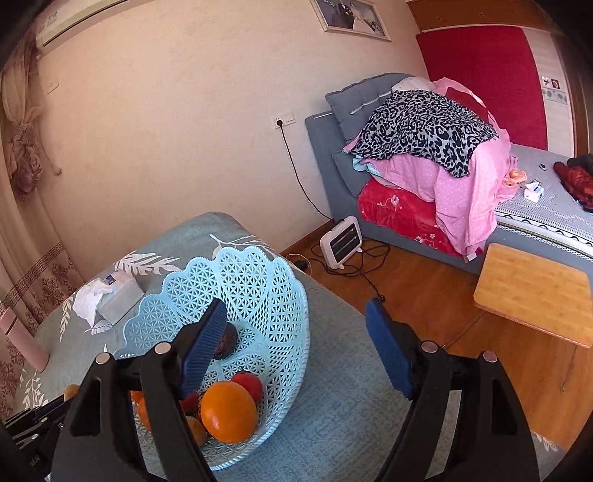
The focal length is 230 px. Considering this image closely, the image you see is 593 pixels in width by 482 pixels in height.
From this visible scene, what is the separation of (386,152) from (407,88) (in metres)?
0.876

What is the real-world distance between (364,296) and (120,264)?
111.4 centimetres

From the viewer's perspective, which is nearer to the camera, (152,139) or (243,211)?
(152,139)

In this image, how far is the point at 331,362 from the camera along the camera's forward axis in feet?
0.525

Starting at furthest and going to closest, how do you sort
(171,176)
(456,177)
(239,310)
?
(171,176)
(456,177)
(239,310)

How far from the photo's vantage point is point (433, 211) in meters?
1.006

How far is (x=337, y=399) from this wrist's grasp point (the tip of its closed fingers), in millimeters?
79

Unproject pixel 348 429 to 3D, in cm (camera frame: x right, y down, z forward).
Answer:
(3.6, 12.2, 10.9)

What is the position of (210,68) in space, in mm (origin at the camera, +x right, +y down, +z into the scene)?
(-489, -1030, 986)

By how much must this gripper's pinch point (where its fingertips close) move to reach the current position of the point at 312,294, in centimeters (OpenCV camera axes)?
(1.8, 1.7, 10.5)

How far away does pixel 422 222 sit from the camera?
3.522 feet

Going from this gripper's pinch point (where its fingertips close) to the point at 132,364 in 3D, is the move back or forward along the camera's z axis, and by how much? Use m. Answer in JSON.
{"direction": "back", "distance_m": 0.067}

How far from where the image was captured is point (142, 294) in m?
0.343

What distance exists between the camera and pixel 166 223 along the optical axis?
1.129m

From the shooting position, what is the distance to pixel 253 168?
1335mm

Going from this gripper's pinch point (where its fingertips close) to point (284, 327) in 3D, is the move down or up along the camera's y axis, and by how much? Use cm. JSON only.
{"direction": "down", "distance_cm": 3.4}

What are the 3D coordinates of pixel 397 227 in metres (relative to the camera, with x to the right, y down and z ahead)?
(0.616, -0.095, 1.257)

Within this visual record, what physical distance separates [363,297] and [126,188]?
1.408 metres

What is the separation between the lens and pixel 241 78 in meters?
1.108

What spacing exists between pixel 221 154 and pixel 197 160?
147 millimetres

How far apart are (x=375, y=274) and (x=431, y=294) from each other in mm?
355

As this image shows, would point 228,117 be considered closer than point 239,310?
No

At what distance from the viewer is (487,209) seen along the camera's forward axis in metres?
0.743

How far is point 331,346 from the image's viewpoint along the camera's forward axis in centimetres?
17.2

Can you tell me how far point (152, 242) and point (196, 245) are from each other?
167mm

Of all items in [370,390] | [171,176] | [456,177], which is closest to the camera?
[370,390]
